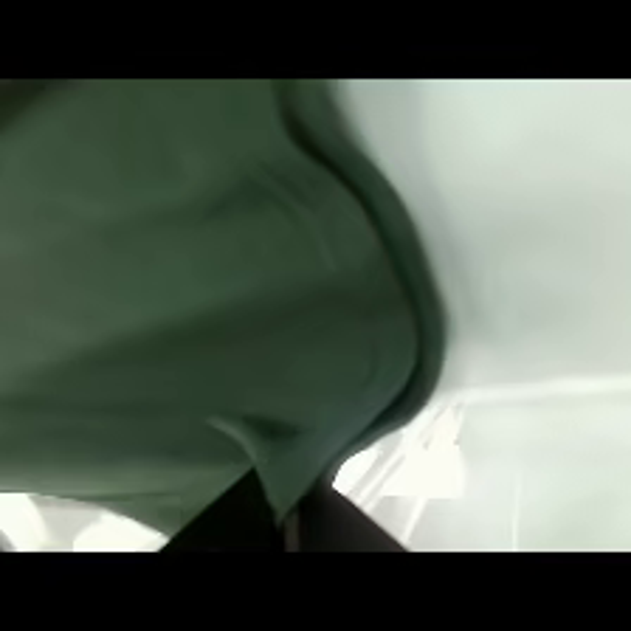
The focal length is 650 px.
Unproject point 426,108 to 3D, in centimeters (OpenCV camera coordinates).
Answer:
(3.4, -5.4, 14.4)

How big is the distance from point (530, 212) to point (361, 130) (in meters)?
0.045

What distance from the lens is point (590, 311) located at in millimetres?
148

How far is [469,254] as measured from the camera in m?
0.157

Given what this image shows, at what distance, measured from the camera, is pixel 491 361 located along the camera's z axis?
0.170m

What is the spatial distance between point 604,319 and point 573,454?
4.1cm

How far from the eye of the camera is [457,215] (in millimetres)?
153

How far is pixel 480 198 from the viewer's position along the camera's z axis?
14.8cm

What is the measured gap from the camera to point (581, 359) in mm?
155

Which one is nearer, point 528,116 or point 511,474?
point 528,116

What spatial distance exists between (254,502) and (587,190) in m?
0.101

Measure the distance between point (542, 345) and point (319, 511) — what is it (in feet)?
0.223

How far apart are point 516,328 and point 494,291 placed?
1.1 centimetres

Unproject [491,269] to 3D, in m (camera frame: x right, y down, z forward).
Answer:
(0.052, -0.020, 0.156)

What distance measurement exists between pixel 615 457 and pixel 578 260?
2.12 inches

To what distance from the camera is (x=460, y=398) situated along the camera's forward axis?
0.183 meters

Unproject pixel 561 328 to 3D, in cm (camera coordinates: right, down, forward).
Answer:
(6.8, -0.5, 15.3)

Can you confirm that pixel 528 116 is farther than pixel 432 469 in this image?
No

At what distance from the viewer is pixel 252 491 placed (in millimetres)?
163

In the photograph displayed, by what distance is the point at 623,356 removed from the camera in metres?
0.149

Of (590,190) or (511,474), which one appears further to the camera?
(511,474)
